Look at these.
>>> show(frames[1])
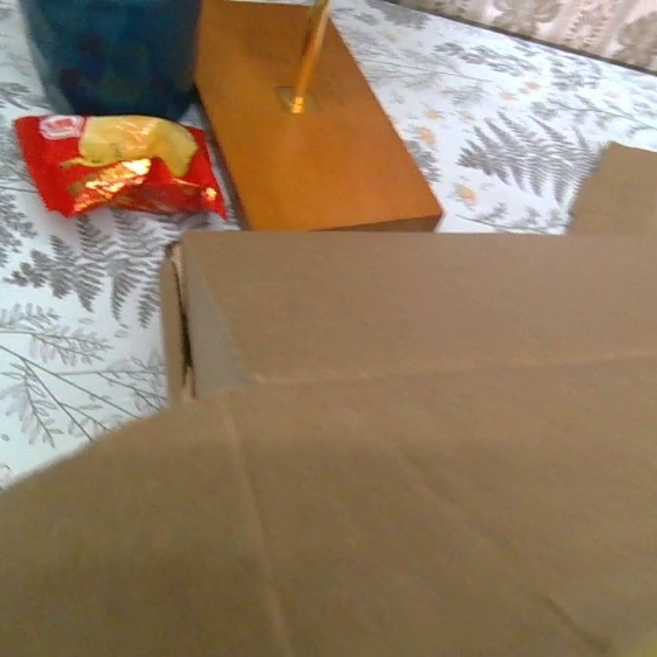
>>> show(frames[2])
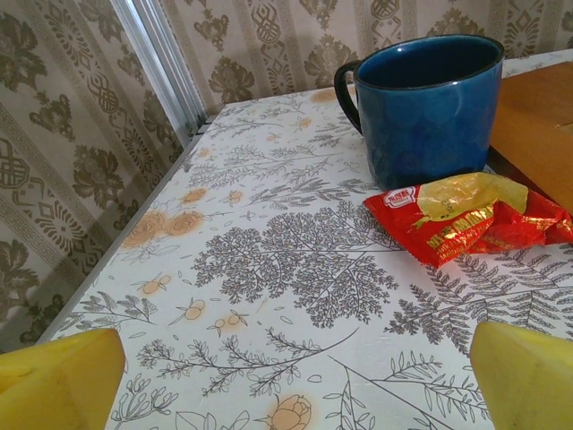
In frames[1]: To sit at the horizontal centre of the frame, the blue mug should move right.
